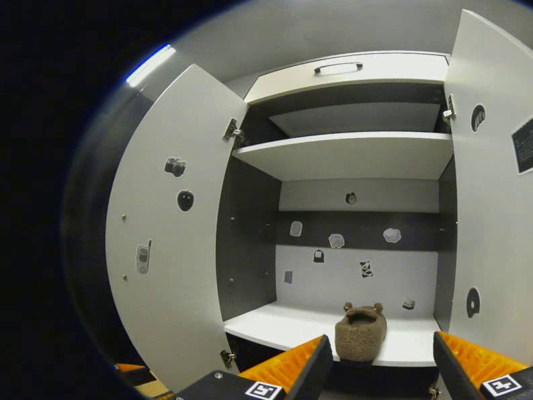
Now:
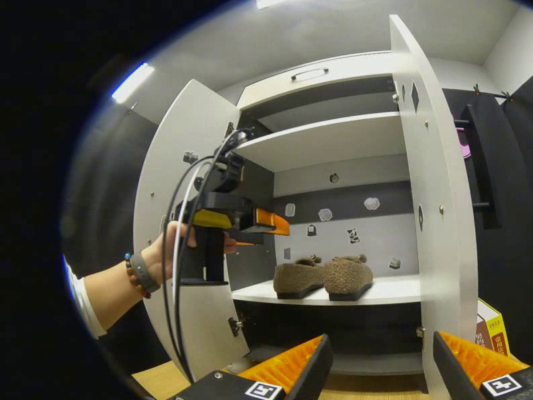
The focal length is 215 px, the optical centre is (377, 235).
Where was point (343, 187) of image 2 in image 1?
[361, 211]
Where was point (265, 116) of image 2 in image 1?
[278, 114]
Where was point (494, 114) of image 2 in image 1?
hidden
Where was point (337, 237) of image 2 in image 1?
[347, 268]
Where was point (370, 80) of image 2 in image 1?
[412, 86]
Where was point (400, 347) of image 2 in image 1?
[405, 391]
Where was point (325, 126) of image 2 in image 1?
[352, 140]
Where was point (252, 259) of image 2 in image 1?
[248, 284]
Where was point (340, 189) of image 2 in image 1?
[357, 213]
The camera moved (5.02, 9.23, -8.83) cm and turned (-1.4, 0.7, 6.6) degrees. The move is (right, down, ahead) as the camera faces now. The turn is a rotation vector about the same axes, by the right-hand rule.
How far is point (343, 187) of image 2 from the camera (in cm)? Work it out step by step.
In image 1: (361, 211)
Lens distortion: too large to triangulate
Depth ≈ 69.0 cm
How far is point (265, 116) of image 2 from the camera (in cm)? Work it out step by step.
In image 1: (278, 114)
Lens distortion: too large to triangulate
Depth ≈ 51.4 cm
